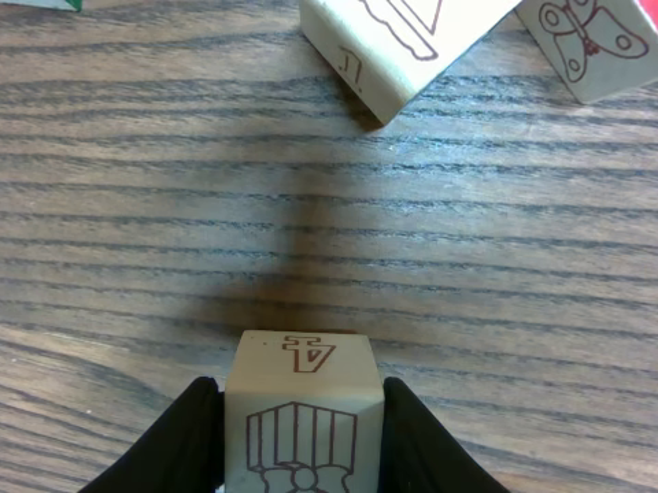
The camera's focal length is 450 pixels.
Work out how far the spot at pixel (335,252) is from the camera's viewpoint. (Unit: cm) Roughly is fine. It's roughly 11 centimeters from the lens.
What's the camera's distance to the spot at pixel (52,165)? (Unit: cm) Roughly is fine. Somewhere near 11 centimeters.
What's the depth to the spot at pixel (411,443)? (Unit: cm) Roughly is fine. Roughly 7 centimeters from the viewpoint.
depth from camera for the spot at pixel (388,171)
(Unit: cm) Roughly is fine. Close to 11 centimeters.
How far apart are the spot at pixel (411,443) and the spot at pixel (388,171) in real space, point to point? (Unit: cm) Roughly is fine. That's roughly 6 centimeters.
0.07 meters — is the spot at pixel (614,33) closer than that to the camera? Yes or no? no
